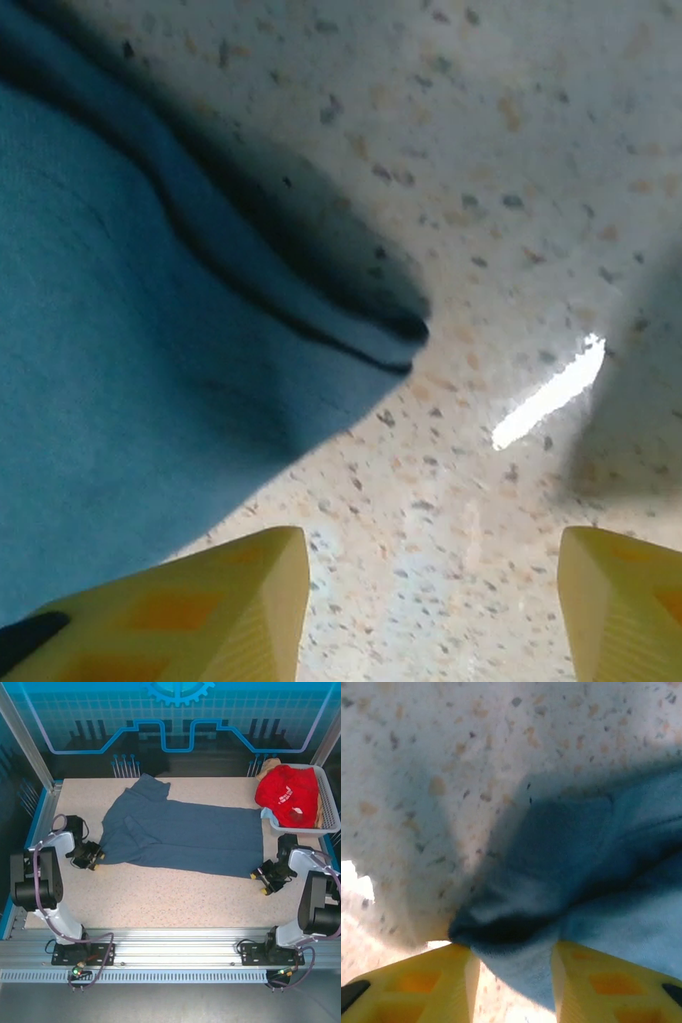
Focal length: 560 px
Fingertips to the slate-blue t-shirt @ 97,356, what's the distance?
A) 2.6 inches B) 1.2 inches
A)

